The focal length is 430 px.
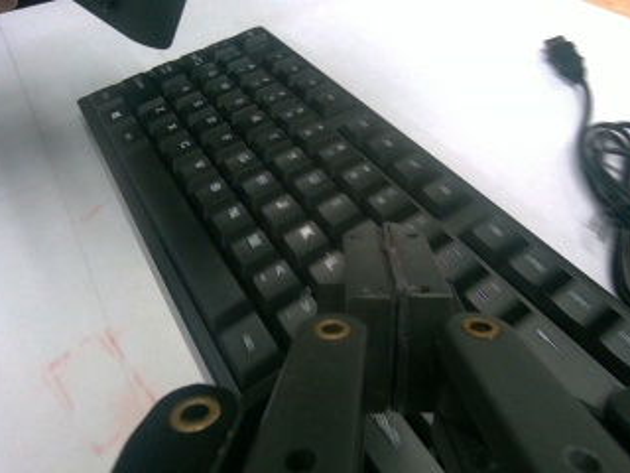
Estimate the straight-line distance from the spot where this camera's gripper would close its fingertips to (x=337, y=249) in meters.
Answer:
0.056

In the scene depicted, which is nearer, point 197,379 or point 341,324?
point 341,324

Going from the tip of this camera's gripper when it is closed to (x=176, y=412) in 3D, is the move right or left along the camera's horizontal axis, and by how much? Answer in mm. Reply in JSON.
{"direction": "left", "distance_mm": 34}

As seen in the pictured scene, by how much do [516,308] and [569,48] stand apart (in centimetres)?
20.8

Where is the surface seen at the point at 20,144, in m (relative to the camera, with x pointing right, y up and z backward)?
(-0.171, 0.054, -0.259)

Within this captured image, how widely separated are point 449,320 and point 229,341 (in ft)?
0.307

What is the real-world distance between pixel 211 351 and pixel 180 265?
0.040 m

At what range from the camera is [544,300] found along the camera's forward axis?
0.465ft

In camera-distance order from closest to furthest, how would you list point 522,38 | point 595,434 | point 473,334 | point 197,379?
point 595,434 < point 473,334 < point 197,379 < point 522,38

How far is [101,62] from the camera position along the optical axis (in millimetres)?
311

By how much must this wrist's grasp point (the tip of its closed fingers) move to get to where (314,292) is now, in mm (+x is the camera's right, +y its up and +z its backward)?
(-16, -14, -47)

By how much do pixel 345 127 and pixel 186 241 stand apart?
93 mm

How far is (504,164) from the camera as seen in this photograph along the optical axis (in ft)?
0.703

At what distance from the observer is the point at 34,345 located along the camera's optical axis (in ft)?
0.577

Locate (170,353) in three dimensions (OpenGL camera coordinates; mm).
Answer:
(-55, -45, -168)

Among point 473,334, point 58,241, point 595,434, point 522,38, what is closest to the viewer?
point 595,434

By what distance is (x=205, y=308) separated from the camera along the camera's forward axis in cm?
15.8

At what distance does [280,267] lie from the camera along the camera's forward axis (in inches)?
6.42

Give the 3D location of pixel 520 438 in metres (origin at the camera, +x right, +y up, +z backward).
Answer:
(0.024, -0.023, -0.047)

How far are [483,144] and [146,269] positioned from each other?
0.179m

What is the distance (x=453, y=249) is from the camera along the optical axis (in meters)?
0.157

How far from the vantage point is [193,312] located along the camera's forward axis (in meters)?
0.162

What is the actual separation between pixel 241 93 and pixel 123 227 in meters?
0.094

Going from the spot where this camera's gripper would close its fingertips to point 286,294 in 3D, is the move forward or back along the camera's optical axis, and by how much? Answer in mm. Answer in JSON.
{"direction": "forward", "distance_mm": 44}

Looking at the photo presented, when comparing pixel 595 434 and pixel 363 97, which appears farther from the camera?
pixel 363 97

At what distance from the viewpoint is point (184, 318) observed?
16.3 cm

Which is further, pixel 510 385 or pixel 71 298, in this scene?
pixel 71 298
